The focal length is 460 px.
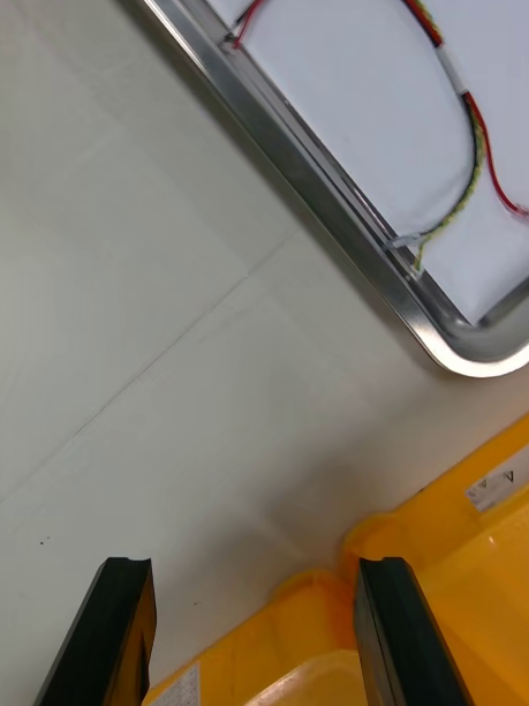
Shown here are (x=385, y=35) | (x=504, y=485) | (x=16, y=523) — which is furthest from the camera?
(x=16, y=523)

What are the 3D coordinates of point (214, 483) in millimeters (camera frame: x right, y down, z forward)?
(-30, 80, 277)

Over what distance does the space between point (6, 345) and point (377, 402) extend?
0.210 metres

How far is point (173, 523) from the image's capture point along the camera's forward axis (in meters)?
0.284

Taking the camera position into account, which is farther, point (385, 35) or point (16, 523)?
point (16, 523)

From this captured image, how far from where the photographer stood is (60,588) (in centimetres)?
29.5

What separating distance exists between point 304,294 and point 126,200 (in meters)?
0.103

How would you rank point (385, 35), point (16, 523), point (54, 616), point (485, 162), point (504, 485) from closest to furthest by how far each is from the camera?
point (385, 35), point (485, 162), point (504, 485), point (16, 523), point (54, 616)

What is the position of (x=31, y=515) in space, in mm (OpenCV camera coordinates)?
(-143, 99, 275)

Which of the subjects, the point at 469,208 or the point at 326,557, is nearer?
the point at 469,208

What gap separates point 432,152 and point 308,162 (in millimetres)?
64

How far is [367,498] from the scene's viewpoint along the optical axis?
29.4cm

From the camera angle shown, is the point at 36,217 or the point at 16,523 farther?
the point at 16,523

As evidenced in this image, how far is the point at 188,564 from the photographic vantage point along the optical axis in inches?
11.62

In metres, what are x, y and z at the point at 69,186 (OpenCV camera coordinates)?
(-0.094, -0.081, 0.217)

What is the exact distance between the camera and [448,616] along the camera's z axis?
330 millimetres

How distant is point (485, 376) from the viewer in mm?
251

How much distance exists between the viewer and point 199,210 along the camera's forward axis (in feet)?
0.745

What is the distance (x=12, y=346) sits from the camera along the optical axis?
23.9 centimetres

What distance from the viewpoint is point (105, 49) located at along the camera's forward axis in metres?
0.201

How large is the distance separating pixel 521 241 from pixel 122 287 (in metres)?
0.214

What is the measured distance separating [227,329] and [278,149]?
0.307ft
